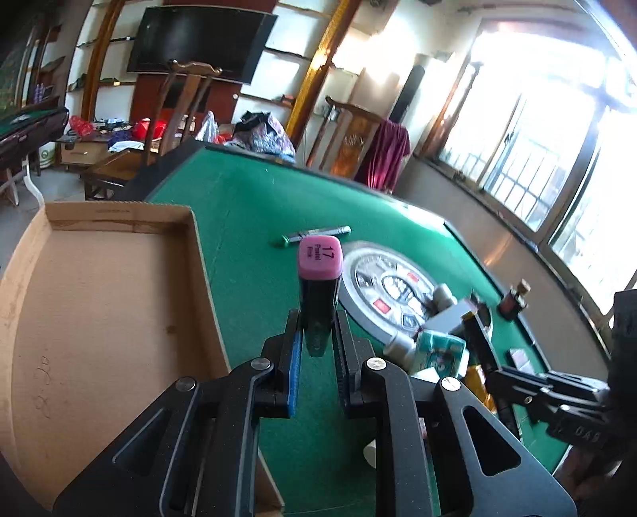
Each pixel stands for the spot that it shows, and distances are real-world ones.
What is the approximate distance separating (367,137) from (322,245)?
1.34 m

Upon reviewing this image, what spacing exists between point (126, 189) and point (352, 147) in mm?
1176

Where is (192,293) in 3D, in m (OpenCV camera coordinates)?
(-0.117, 0.032, 0.211)

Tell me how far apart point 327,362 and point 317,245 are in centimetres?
17.9

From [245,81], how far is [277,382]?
7.182 feet

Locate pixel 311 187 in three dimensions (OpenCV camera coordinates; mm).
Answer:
(-10, -169, 561)

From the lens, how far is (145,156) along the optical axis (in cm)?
69.3

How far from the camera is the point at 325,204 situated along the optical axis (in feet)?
1.68

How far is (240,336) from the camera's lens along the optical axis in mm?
210

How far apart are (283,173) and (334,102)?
0.86 metres

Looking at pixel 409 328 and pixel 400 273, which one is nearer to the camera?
pixel 409 328

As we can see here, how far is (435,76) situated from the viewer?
1405 mm

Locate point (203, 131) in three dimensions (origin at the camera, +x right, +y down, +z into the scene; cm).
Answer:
(-83.5, -95.5, 151.2)

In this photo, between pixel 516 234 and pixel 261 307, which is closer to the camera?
pixel 261 307

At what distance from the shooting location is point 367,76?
1.62 meters

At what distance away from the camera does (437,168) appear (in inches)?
68.44

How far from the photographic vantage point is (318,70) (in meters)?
1.63

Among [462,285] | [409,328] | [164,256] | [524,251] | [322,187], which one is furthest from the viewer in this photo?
[524,251]

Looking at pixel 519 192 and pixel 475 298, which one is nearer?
pixel 475 298

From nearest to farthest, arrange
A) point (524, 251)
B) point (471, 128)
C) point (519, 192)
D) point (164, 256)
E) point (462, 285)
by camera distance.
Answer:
1. point (164, 256)
2. point (462, 285)
3. point (524, 251)
4. point (519, 192)
5. point (471, 128)

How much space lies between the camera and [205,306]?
0.607ft

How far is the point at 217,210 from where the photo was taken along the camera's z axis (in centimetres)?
35.0

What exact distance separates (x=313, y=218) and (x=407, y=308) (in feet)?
0.74
